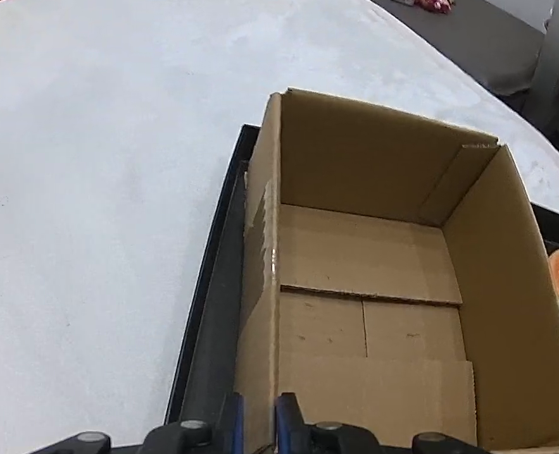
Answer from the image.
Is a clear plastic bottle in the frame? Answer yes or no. No.
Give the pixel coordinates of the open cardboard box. 394,274
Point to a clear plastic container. Not in the image.
